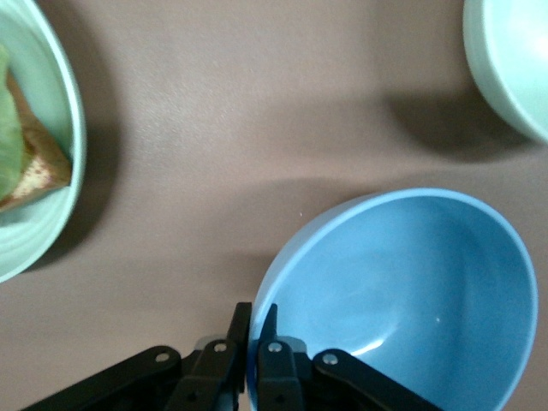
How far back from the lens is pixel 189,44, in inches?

about 6.8 inches

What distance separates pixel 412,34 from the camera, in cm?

about 16.8 centimeters

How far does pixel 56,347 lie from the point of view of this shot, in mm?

about 229 millimeters

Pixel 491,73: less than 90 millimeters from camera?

no

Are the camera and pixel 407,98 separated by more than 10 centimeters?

yes

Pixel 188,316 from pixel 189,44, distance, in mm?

about 164 millimeters

